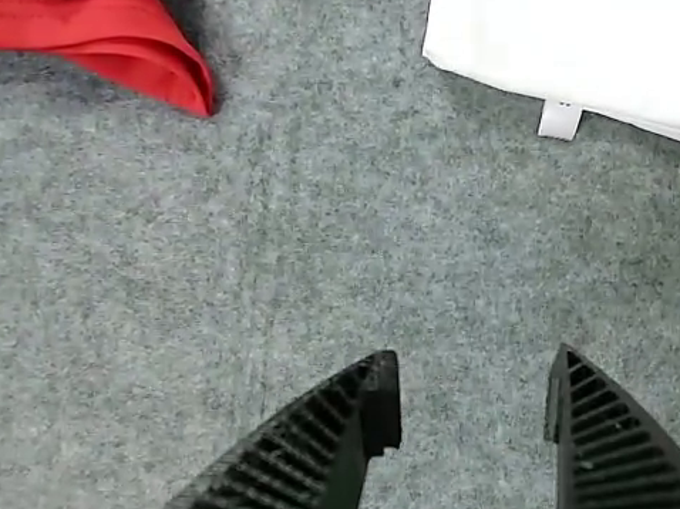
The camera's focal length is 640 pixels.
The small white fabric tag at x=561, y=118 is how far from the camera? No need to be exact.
Close to 25 cm.
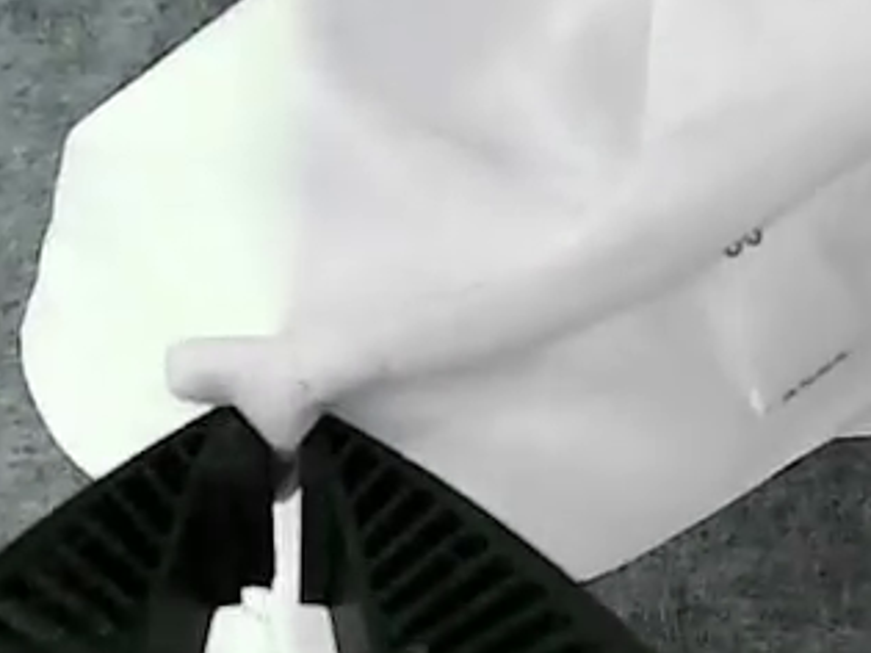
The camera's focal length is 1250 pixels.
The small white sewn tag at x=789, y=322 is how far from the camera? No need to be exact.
Close to 15 cm.
